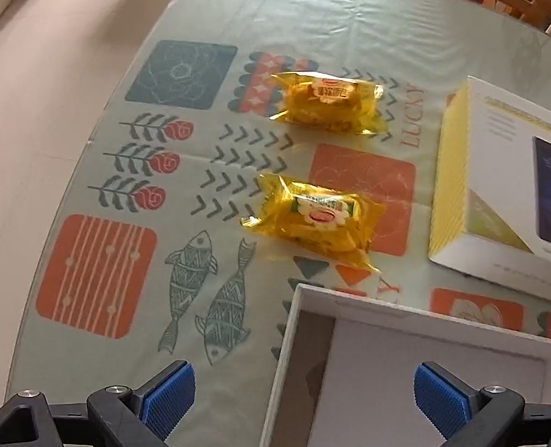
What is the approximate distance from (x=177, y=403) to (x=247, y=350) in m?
0.21

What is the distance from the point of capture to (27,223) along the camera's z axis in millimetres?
1173

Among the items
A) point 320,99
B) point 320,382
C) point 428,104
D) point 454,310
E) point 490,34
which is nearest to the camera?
point 320,382

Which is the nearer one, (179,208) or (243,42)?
(179,208)

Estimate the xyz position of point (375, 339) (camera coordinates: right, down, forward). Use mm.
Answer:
(80, 93, 311)

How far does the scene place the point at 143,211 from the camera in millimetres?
360

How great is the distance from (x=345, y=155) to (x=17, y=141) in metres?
1.41

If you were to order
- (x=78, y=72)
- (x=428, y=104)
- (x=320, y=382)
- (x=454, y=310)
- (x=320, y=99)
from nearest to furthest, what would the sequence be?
(x=320, y=382)
(x=454, y=310)
(x=320, y=99)
(x=428, y=104)
(x=78, y=72)

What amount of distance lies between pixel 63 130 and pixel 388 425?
142.9 cm

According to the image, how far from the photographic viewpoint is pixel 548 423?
0.07m

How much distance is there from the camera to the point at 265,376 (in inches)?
12.13

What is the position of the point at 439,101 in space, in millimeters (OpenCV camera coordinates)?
(184, -144, 425)

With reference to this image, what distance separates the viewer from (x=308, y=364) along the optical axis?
0.30 metres

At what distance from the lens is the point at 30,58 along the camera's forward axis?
4.801ft

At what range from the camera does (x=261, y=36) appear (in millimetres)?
452

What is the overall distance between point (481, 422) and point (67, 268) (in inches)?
13.93

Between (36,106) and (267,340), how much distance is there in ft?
4.94

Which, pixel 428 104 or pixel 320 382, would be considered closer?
pixel 320 382

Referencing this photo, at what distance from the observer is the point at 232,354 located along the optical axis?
31.4cm

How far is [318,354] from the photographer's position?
0.31 metres

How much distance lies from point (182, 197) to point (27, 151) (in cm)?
125.2

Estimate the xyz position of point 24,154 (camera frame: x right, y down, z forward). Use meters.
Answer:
(-0.913, -0.274, 1.271)
